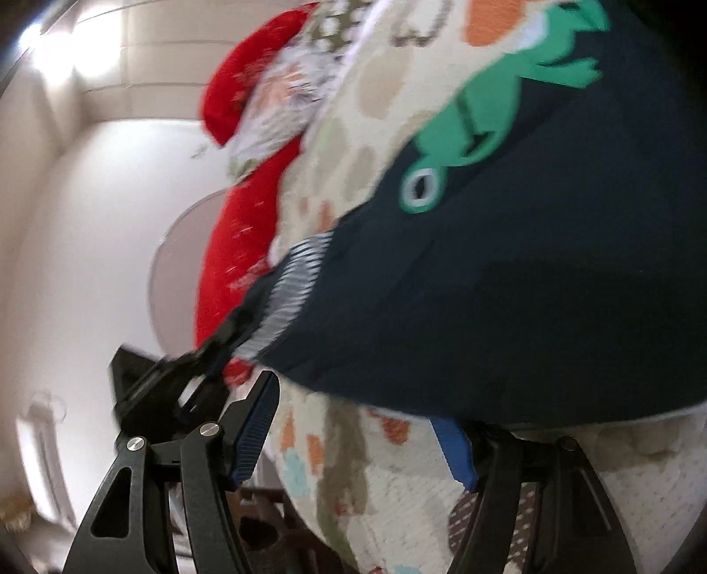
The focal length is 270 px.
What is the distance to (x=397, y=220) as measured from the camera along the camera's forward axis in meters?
0.157

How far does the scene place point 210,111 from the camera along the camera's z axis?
53.7 centimetres

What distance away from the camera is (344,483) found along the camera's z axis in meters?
0.219

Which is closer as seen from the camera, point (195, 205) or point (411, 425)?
point (411, 425)

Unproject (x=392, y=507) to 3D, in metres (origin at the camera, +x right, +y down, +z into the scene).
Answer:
(0.030, 0.143, 0.150)

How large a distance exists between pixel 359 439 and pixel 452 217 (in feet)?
0.596

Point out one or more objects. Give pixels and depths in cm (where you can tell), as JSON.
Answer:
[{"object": "quilt", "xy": [398, 494], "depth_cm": 14.8}, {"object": "pants", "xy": [530, 282]}]

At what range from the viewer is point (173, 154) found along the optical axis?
164.8 centimetres

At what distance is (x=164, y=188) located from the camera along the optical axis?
5.180ft

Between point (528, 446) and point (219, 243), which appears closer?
point (528, 446)

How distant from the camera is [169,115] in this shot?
1591 millimetres

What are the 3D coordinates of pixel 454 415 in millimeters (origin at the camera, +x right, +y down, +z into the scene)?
(40, 42, 91)

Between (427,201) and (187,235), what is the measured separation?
186.6 cm

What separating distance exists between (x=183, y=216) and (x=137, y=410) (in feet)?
6.108

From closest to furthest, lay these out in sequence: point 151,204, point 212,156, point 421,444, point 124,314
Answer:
1. point 421,444
2. point 124,314
3. point 151,204
4. point 212,156

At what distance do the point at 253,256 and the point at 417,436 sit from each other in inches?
28.49

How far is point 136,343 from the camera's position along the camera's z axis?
4.368 feet

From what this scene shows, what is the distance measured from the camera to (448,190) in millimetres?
122
